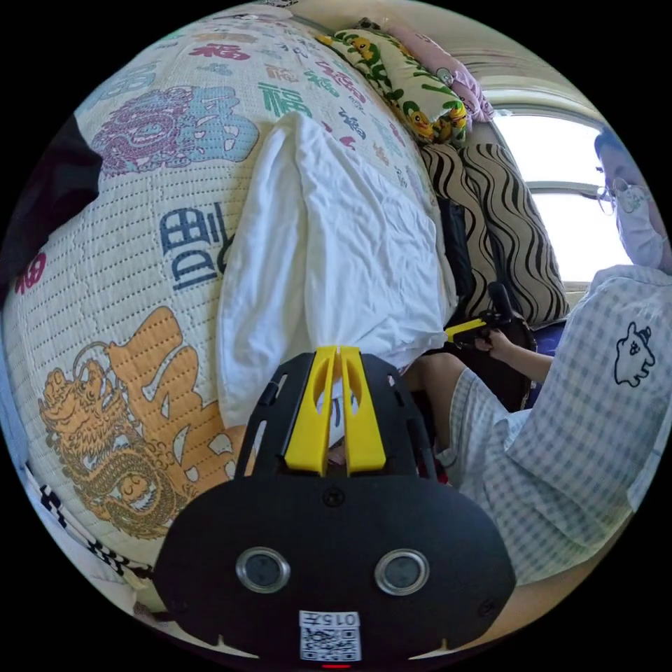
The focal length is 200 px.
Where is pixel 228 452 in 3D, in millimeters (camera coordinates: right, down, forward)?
(-91, 91, 132)

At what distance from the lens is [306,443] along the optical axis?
6.6cm

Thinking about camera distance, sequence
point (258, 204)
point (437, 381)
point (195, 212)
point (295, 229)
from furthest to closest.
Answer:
1. point (437, 381)
2. point (295, 229)
3. point (258, 204)
4. point (195, 212)

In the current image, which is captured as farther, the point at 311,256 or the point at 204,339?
the point at 311,256

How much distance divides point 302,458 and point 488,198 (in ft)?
3.921

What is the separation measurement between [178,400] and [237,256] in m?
0.118

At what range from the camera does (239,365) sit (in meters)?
0.139

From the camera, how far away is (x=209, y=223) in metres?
0.121

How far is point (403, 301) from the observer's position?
329 mm

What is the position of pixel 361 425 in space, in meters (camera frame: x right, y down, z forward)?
(0.009, 0.033, 0.072)

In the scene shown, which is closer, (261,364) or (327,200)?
(261,364)

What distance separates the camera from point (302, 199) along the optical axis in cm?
16.5

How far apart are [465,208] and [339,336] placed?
1.012m

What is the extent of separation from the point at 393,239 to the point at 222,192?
27.5 cm

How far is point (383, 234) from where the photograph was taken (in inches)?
10.35

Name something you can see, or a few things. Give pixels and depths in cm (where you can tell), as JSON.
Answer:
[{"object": "checked shirt", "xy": [588, 420]}, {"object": "striped cushion", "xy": [504, 224]}, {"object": "white t-shirt", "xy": [329, 231], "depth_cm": 18.7}, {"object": "quilt", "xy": [140, 294]}]

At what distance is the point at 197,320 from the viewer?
123 millimetres

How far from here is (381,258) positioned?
272mm
